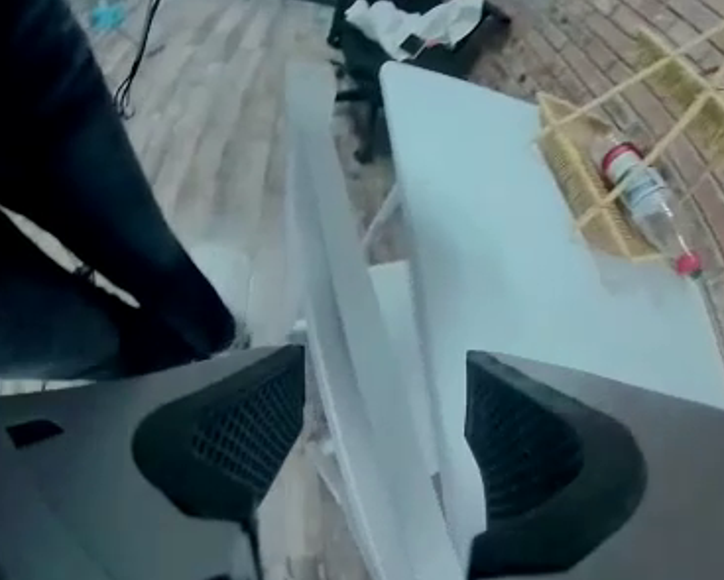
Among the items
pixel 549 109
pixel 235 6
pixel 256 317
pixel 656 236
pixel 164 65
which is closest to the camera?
pixel 656 236

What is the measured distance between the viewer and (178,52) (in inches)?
43.16

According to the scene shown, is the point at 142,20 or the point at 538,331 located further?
the point at 142,20

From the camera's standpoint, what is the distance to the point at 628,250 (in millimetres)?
251

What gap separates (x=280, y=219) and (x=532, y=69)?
100.7cm

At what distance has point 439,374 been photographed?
0.717 feet

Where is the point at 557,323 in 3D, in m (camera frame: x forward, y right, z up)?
(0.259, 0.185, -0.040)

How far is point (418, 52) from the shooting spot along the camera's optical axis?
2.874 feet

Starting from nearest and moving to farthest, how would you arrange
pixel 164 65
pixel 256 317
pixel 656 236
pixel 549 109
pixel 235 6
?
pixel 656 236 → pixel 549 109 → pixel 256 317 → pixel 164 65 → pixel 235 6

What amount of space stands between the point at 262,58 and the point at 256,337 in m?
1.404

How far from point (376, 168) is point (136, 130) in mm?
1030

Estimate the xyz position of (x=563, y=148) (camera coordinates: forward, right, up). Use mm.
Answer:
(305, 262, 171)

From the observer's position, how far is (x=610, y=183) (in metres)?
0.323

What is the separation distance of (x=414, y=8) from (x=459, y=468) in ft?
4.923

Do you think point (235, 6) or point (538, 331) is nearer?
point (538, 331)

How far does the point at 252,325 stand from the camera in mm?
904

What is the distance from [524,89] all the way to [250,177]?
1030 mm

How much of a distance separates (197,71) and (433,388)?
1644 millimetres

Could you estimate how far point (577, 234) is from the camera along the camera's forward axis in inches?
12.32

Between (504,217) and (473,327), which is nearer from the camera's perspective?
(473,327)

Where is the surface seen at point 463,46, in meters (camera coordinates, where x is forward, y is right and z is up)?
(0.896, 0.409, 0.964)

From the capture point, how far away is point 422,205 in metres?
0.264

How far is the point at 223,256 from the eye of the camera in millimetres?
930
